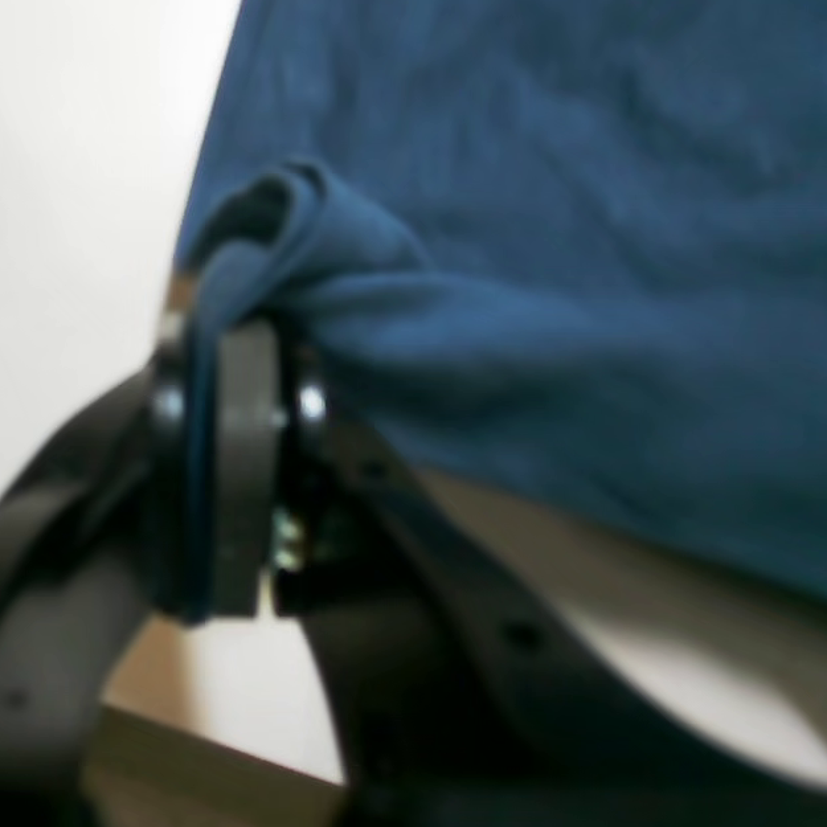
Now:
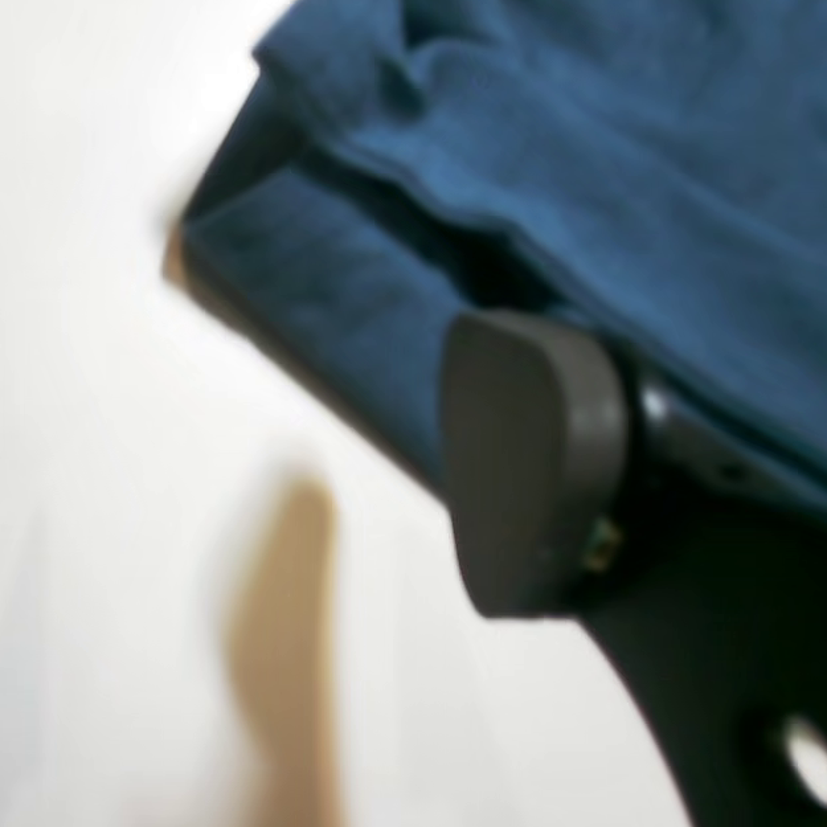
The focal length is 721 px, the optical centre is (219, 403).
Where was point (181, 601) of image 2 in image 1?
hidden
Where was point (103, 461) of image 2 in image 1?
[145, 281]
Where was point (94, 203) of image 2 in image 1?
[103, 81]
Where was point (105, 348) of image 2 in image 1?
[131, 194]
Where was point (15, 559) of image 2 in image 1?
[93, 365]
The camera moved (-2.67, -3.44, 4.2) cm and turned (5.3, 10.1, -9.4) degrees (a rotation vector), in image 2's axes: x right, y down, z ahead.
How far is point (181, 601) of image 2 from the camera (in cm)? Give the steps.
Match in image 1: hidden, so can't triangulate
Estimated depth: about 15.8 cm
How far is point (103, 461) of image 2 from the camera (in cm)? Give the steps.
Match in image 1: (145, 281)
Lens distortion: small
Corrected for the turn = (145, 281) rotated by (-5.3, -10.1, 9.4) degrees = (31, 325)
Parallax in y = 325 - 461 = -136 px
Pixels from centre = 325 - 403 = -78 px
Depth = (focal length * move down - pixels from centre * move ahead) / parallax = (721 * (-3.44) - (-78) * 4.2) / (-136) = (-2480.24 - (-327.6)) / (-136) = -2152.64 / (-136) = 15.8 cm
